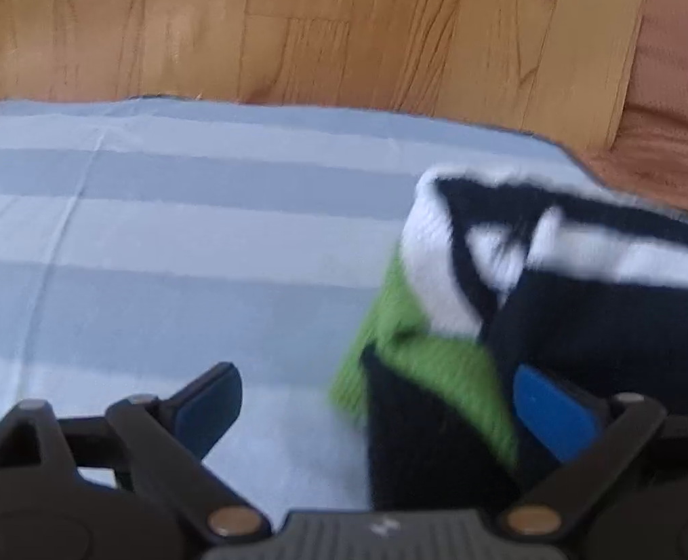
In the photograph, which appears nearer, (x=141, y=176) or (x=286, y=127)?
(x=141, y=176)

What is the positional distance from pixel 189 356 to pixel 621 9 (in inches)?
17.18

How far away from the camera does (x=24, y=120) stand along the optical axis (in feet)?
1.10

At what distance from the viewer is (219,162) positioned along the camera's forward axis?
0.32 meters

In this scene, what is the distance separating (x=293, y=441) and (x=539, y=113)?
37.8cm

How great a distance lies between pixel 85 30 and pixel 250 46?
0.478 feet

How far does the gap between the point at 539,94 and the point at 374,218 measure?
0.780ft

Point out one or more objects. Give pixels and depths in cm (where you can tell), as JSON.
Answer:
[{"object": "folded knit garment", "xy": [575, 302]}, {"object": "smooth striped grey cotton sheet", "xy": [101, 220], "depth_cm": 25.7}]

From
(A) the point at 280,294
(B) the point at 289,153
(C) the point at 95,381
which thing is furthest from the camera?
(B) the point at 289,153

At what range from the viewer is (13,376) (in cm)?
17.7

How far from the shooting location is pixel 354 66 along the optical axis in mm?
397

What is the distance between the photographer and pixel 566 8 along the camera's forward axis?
14.18 inches

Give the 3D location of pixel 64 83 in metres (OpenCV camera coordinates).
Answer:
(-0.246, -0.165, 0.370)

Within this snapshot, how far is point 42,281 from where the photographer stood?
217 millimetres

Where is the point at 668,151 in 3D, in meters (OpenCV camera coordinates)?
(0.331, -0.129, 0.434)

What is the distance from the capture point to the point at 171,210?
0.27 m

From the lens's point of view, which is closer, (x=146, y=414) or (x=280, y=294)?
(x=146, y=414)

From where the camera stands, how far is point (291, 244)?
264 millimetres
